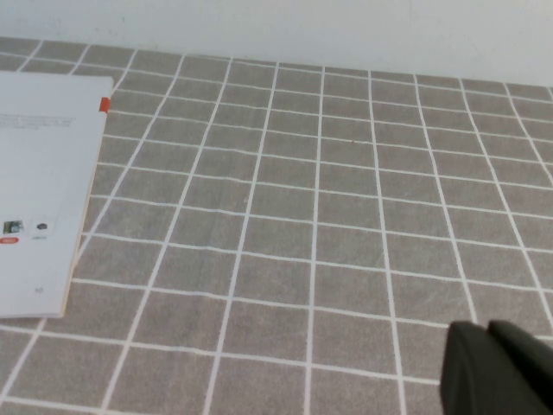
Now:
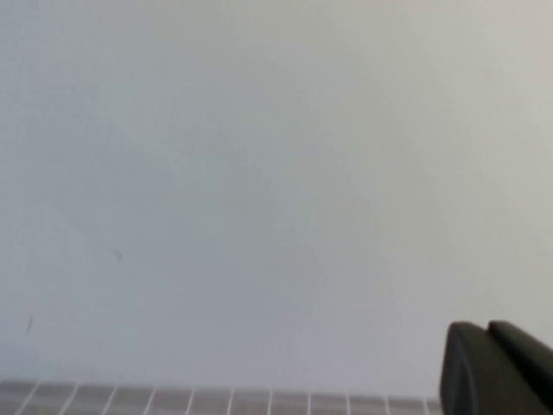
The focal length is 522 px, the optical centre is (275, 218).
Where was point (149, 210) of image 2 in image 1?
out of view
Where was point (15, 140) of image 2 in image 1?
out of view
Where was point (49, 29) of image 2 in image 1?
out of view
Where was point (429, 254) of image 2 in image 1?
out of view
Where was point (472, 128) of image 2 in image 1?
out of view
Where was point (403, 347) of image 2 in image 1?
out of view
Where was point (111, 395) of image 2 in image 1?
[86, 43]
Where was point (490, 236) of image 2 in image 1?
out of view
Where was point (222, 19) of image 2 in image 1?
out of view
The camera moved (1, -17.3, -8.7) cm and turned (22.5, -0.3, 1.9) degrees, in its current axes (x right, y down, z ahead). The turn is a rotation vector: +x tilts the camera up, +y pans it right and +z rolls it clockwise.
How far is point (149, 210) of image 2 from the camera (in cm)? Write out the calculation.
In image 1: out of view, so can't triangulate
Estimated depth ~ 56.9 cm
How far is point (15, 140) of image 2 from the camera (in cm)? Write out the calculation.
In image 1: out of view, so can't triangulate
Estimated depth ~ 54.0 cm
